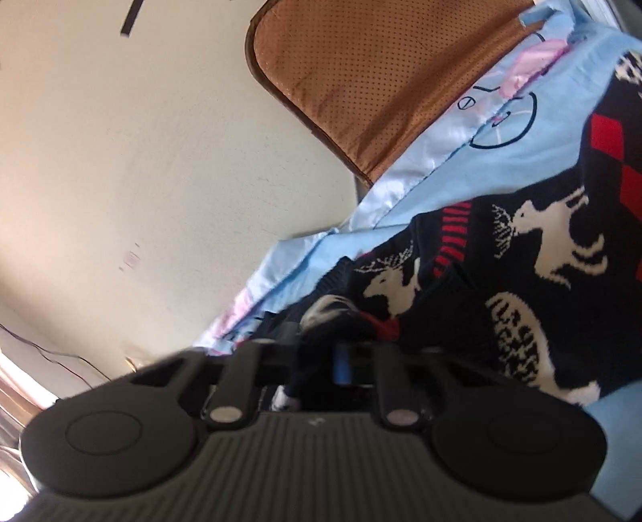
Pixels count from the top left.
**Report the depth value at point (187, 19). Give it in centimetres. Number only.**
24.6

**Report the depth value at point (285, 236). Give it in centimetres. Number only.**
41.9

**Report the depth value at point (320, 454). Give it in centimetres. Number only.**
4.7

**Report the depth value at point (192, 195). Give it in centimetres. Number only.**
38.3

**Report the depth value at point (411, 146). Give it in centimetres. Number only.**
29.4

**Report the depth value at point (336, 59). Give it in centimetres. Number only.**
26.4

